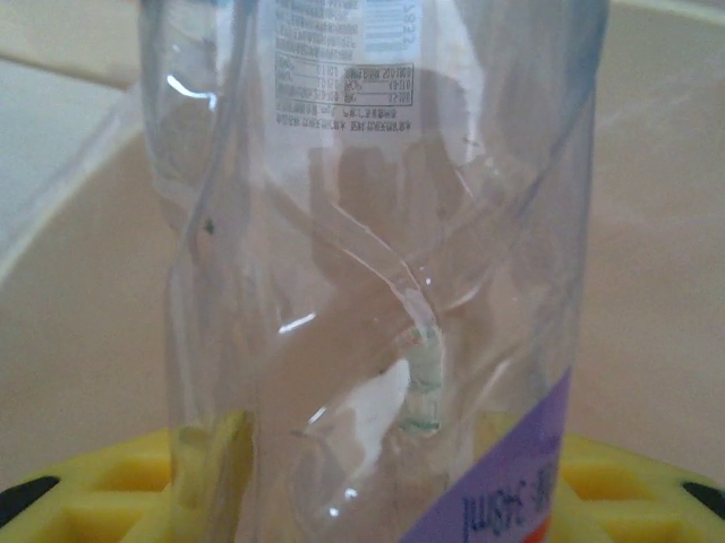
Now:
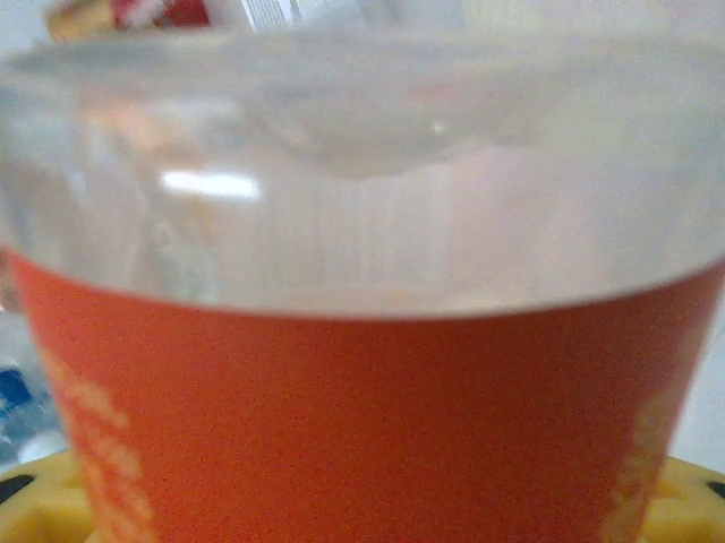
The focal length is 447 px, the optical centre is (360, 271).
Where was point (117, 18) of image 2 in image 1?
out of view
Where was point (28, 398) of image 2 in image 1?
out of view
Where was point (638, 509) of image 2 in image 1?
on the gripper
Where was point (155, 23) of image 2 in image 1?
out of view
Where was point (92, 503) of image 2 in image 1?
on the gripper
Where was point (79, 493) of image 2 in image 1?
on the gripper
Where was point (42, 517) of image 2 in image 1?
on the gripper
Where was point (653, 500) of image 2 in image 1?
on the gripper
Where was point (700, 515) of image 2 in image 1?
on the gripper
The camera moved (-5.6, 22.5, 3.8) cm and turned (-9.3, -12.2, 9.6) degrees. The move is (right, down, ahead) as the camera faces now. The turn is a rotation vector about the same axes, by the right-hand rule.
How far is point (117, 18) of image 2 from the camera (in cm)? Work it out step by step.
Match in image 1: out of view, so can't triangulate
Estimated depth: about 36.1 cm
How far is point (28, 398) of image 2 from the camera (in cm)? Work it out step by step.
Match in image 1: out of view, so can't triangulate
Estimated depth: about 34.3 cm
